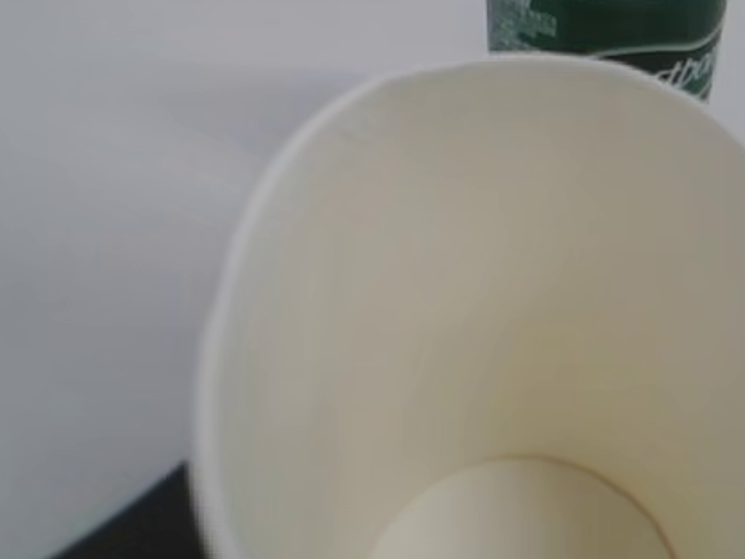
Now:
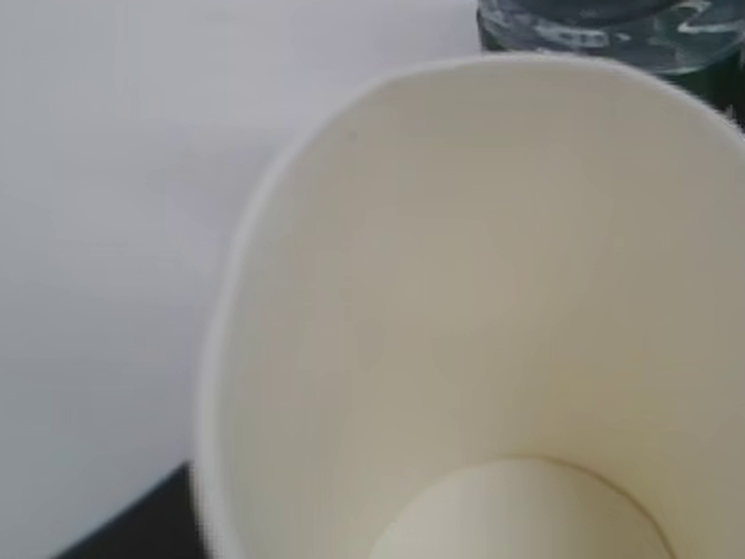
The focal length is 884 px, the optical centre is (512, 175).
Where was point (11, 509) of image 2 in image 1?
[39, 398]
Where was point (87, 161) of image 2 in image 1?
[90, 93]
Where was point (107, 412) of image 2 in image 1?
[126, 314]
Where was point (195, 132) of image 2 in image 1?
[195, 68]
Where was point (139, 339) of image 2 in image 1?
[153, 252]
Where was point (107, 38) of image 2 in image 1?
out of view
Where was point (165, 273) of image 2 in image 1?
[173, 194]
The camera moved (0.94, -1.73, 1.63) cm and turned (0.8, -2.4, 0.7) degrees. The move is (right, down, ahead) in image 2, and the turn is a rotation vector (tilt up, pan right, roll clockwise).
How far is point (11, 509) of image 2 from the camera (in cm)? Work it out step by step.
Match in image 1: (39, 398)
Lens distortion: small
Without the rotation = (39, 398) rotated by (-0.8, 2.4, -0.7) degrees = (87, 412)
Disparity in y = 412 − 509 = -97 px
Pixels from centre = 412 − 175 = 237 px
Depth = (focal length × move down − pixels from centre × move ahead) ÷ disparity = (884 × (-1.73) − 237 × 1.63) ÷ (-97) = (-1529.32 − 386.31) ÷ (-97) = -1915.63 ÷ (-97) = 19.7 cm
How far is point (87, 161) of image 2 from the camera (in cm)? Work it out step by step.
Match in image 1: (90, 93)
Lens distortion: small
Without the rotation = (90, 93) rotated by (-0.8, 2.4, -0.7) degrees = (134, 112)
Disparity in y = 112 − 161 = -49 px
Pixels from centre = 112 − 175 = -63 px
Depth = (focal length × move down − pixels from centre × move ahead) ÷ disparity = (884 × (-1.73) − (-63) × 1.63) ÷ (-49) = (-1529.32 − (-102.69)) ÷ (-49) = -1426.63 ÷ (-49) = 29.1 cm
